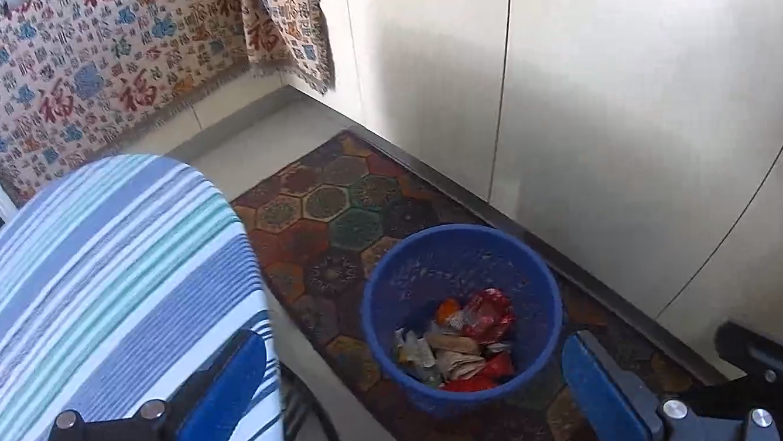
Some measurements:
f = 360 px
Query: If the red wrapper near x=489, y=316 were nudged slightly leftward in the image, would it get farther sideways from the patterned throw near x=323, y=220?
Result: no
Query: Which piece, left or right, would the patterned throw land in if the picture were sliced top to bottom at a point between the patterned throw and the red wrapper?
Result: left
Query: Does the red wrapper fall short of being as far from the camera as the patterned throw?
Result: yes
